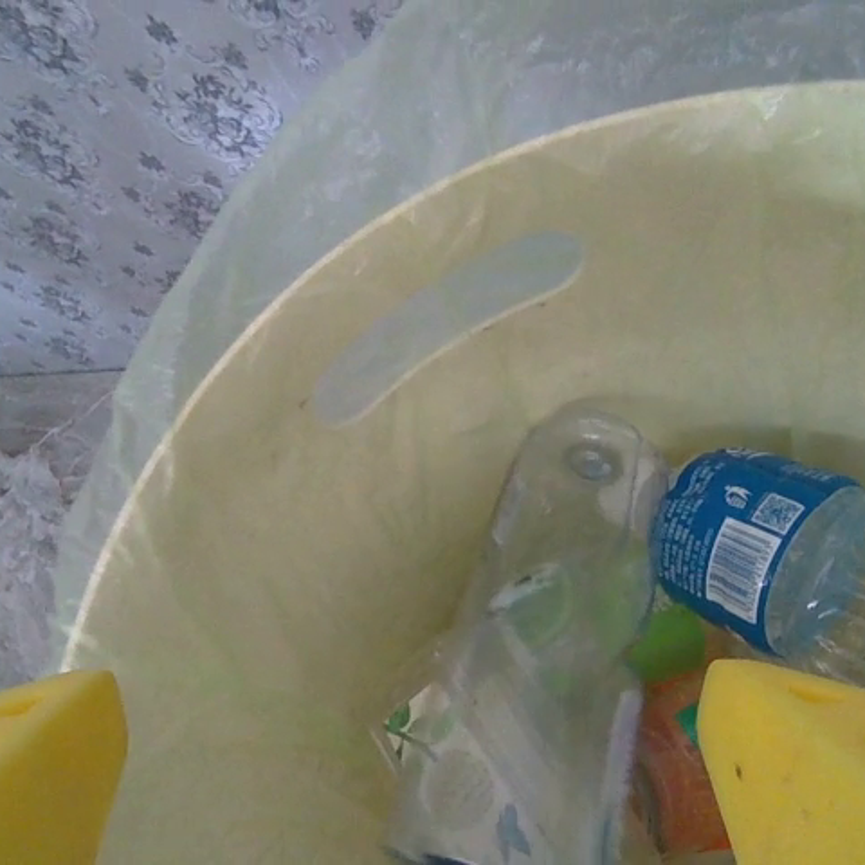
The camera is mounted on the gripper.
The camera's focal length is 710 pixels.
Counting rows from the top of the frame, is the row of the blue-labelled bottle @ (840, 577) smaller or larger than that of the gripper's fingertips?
smaller
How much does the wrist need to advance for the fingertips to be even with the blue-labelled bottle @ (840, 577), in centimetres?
11.2 centimetres
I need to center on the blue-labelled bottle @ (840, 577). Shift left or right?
right
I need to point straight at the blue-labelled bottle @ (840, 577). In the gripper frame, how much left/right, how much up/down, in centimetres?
right: 13.9 centimetres, down: 6.5 centimetres
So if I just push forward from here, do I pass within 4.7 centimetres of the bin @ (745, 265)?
no
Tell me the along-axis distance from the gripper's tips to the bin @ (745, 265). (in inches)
4.8 inches
